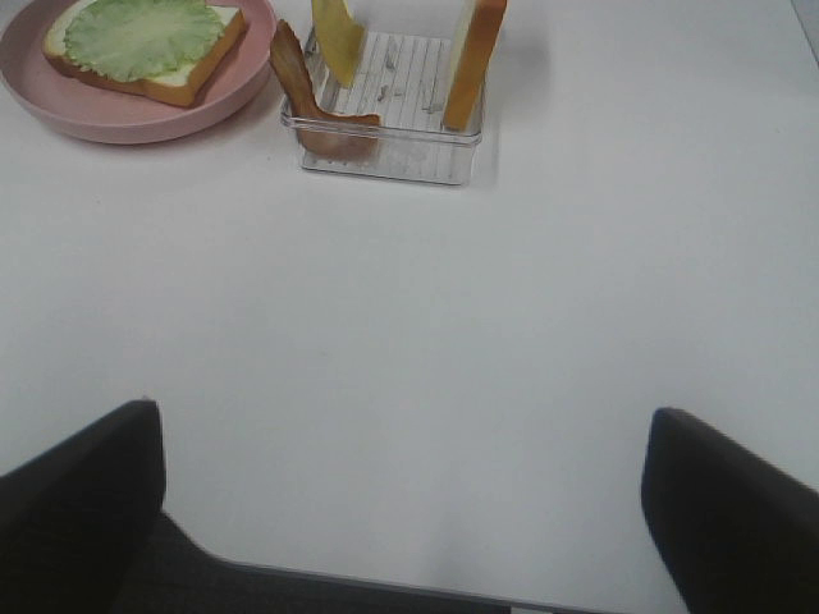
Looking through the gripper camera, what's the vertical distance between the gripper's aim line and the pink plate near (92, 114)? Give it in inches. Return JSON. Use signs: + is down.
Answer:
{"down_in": -0.8}
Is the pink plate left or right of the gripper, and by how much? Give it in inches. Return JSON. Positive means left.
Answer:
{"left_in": 8.8}
